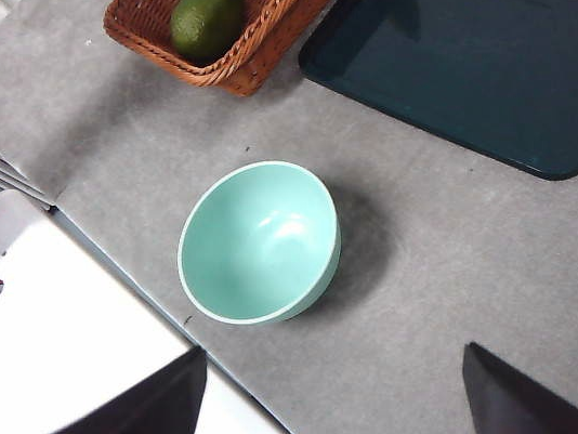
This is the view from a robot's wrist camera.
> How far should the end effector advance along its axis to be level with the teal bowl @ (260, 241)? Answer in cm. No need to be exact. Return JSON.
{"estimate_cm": 26}
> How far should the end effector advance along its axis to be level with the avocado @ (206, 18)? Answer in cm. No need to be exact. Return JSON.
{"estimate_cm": 38}
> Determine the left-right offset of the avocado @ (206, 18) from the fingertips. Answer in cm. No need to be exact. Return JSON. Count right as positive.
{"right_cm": -11}
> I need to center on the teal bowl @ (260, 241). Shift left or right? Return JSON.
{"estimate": "left"}
